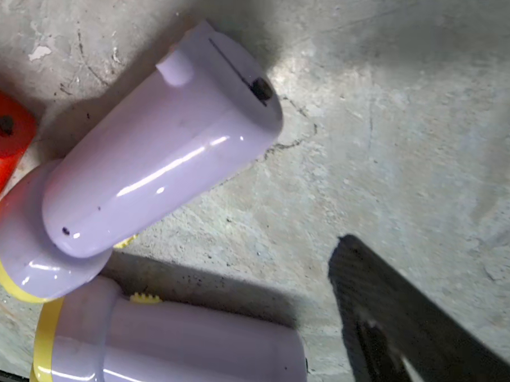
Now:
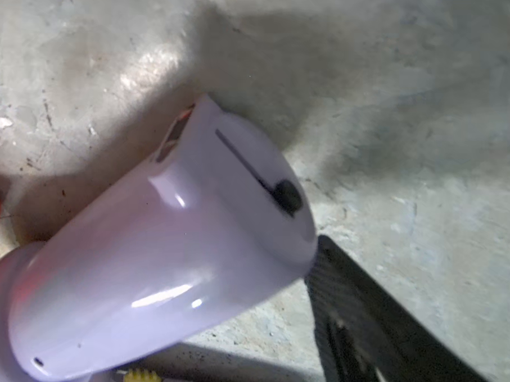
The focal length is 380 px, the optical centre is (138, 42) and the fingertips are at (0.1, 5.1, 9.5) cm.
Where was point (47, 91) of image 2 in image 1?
[81, 22]
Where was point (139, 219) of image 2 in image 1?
[149, 102]
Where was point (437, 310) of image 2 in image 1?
[395, 223]
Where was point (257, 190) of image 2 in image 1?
[240, 83]
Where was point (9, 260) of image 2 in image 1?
[38, 171]
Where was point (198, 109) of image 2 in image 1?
[197, 27]
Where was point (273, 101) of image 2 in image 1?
[257, 27]
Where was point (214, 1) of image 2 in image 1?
out of view
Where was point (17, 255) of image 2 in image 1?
[44, 167]
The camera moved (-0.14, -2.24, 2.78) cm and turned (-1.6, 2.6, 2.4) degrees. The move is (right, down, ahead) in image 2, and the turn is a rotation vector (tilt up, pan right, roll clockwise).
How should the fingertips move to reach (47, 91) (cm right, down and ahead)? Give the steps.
Same point in image 1: (81, 22)
Lens distortion: small
With the camera's turn undone = (81, 22) rotated by (1.6, -2.6, -2.4) degrees = (62, 14)
Shift in y = 14 − 91 = -77 px
Pixels from centre = 14 − 42 = -28 px
Depth = (focal length × move down − pixels from centre × move ahead) / shift = (380 × (-2.24) − (-28) × 2.78) / (-77) = (-851.2 − (-77.84)) / (-77) = -773.36 / (-77) = 10.0 cm
Right of the camera = (x − centre x) × depth / focal length = (47 − 138) × 10.0 / 380 = -2.4 cm
Down from the camera = (y − centre y) × depth / focal length = (91 − 42) × 10.0 / 380 = 1.3 cm
From the fingertips = (right, down, depth) − fingertips = (-2.4, 1.3, 10.0) − (0.1, 5.1, 9.5) = (-2.5, -3.8, 0.5) cm
Between the fingers? no
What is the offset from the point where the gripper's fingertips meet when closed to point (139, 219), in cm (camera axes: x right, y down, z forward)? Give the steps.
Same point in image 1: (149, 102)
Lens distortion: small
With the camera's turn undone = (149, 102) rotated by (1.6, -2.6, -2.4) degrees = (134, 91)
Shift in y = 91 − 219 = -128 px
Pixels from centre = 91 − 42 = 49 px
Depth = (focal length × move down − pixels from centre × move ahead) / shift = (380 × (-2.24) − 49 × 2.78) / (-128) = (-851.2 − 136.22) / (-128) = -987.42 / (-128) = 7.7 cm
Right of the camera ≈ 0.0 cm
Down from the camera ≈ 3.3 cm
From the fingertips = (right, down, depth) − fingertips = (0.0, 3.3, 7.7) − (0.1, 5.1, 9.5) = (-0.1, -1.8, -1.8) cm
Between the fingers? no
